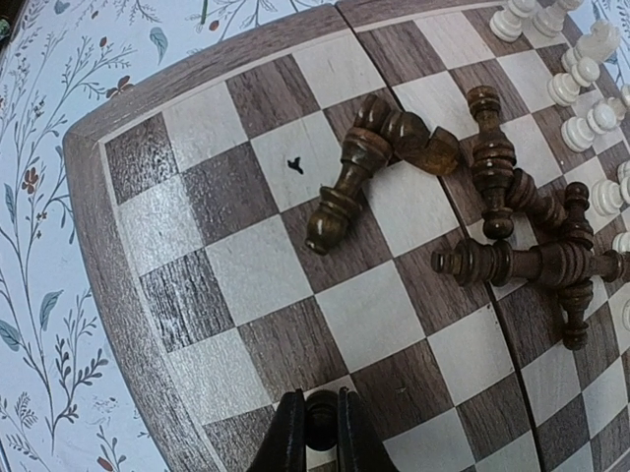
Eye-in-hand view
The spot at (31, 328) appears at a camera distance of 13.6 cm.
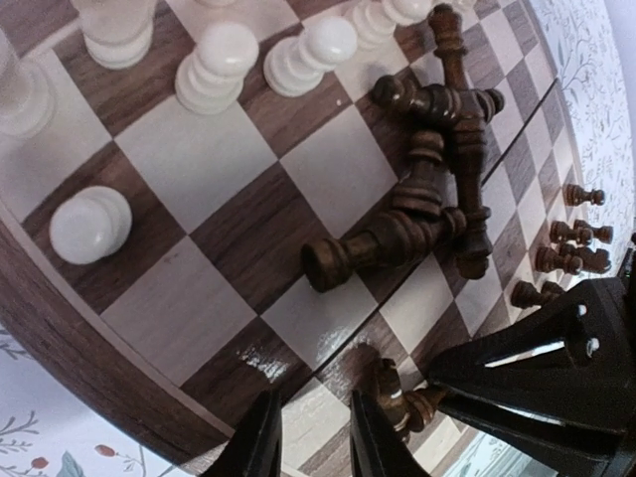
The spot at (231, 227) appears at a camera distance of 8.4 cm.
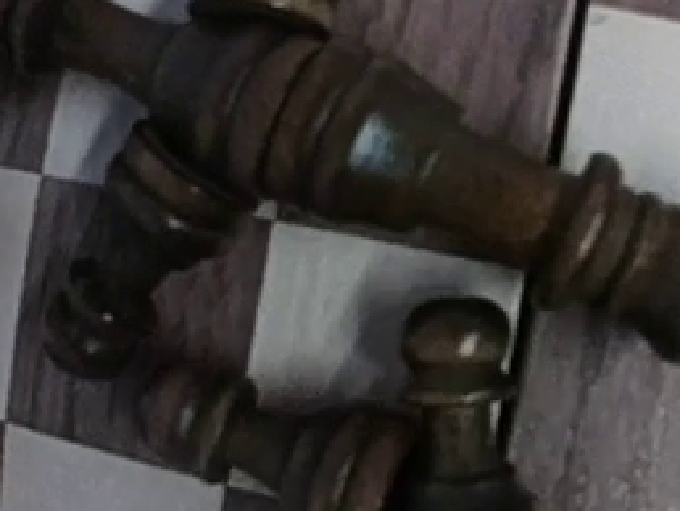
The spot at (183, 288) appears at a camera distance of 10.0 cm.
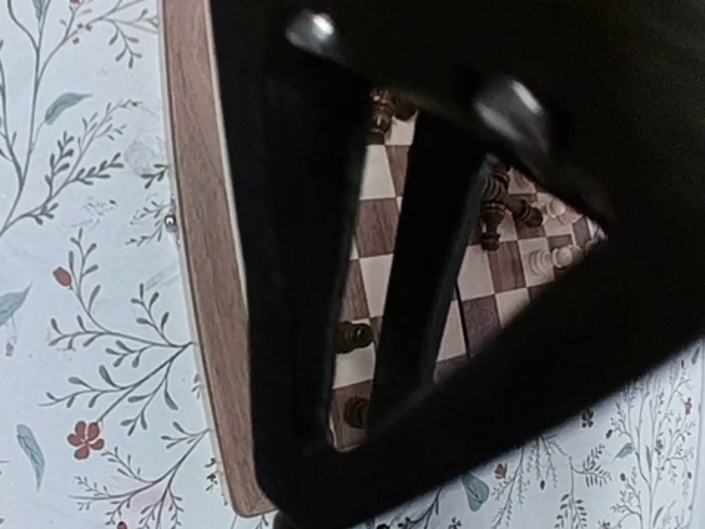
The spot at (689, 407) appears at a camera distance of 44.7 cm.
